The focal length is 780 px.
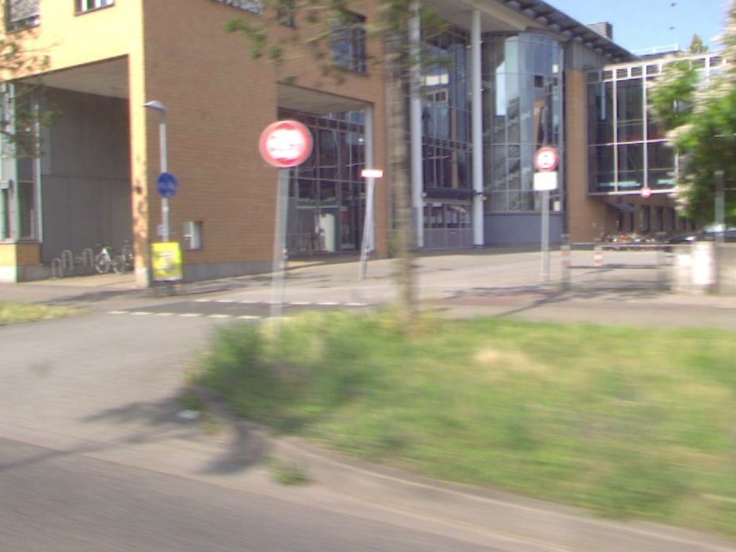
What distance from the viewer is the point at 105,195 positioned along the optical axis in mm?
29913

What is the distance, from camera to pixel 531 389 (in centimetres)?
685

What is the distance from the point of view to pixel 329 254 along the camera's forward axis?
115ft

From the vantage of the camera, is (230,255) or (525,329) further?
(230,255)

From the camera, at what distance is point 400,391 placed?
22.5 feet

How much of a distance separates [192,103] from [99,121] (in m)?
6.95

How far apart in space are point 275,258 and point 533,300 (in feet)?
47.4

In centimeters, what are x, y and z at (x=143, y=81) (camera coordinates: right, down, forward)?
(-639, -539, 2299)

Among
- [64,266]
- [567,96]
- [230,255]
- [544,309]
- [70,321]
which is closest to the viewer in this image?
[544,309]

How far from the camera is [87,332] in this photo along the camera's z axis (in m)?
13.1

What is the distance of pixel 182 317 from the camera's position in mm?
14617

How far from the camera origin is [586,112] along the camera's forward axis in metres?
50.1

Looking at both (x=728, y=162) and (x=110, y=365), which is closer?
(x=110, y=365)

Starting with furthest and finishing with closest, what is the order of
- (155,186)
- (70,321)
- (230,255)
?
(230,255) > (155,186) > (70,321)

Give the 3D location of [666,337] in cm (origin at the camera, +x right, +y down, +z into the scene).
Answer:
(354, 71, 904)

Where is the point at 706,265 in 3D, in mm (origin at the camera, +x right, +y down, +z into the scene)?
(6027, -177, 13456)

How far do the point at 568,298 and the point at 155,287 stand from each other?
13.4 meters

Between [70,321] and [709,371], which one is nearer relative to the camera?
[709,371]

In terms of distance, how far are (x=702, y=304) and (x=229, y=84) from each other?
1748cm

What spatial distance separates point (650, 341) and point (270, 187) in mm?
19715

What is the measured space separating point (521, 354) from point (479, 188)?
34265mm

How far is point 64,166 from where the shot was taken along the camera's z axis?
2856cm

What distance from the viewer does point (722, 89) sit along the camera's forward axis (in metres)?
16.9
